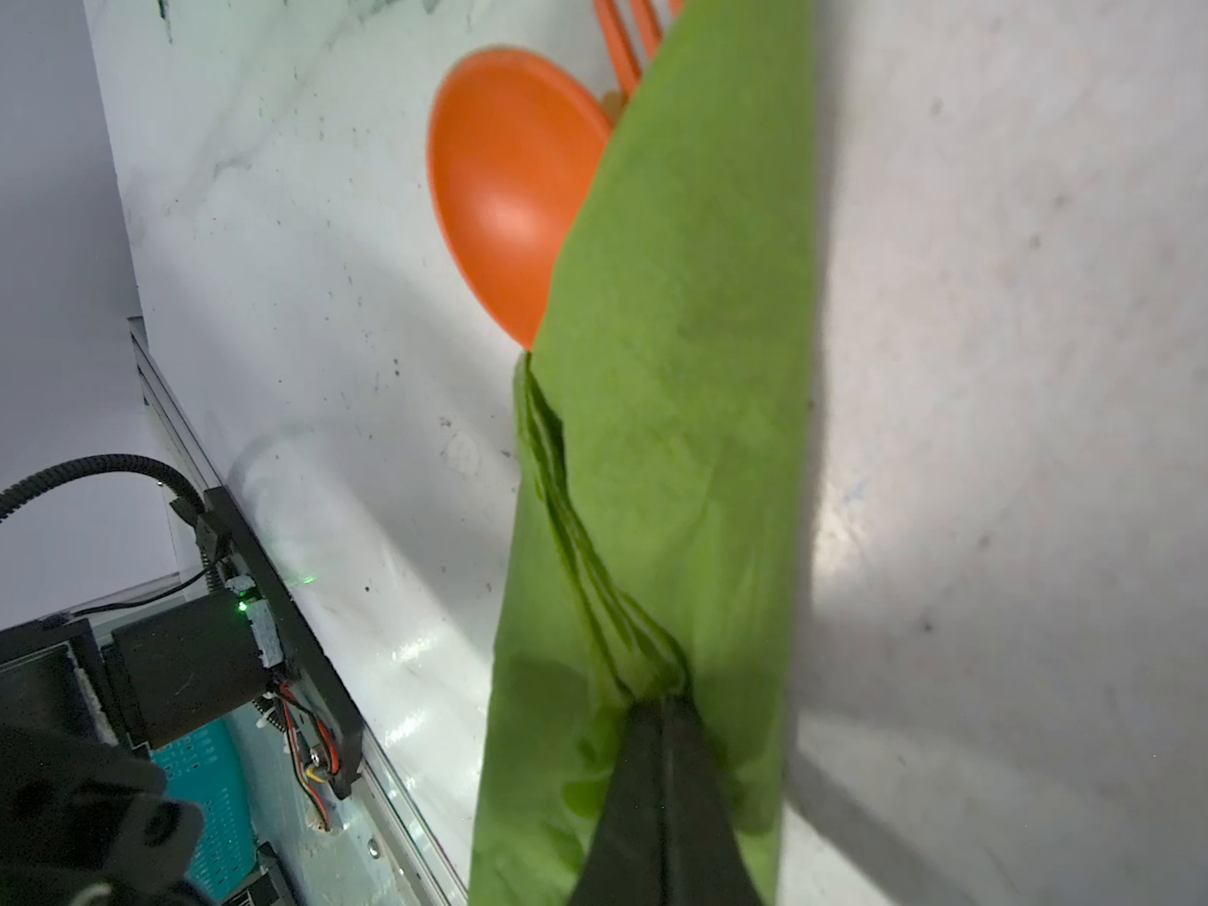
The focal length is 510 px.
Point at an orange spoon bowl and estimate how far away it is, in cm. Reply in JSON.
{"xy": [518, 124], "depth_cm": 7.3}
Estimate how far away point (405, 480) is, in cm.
16.0
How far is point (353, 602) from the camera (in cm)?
21.6
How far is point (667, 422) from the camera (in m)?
0.070
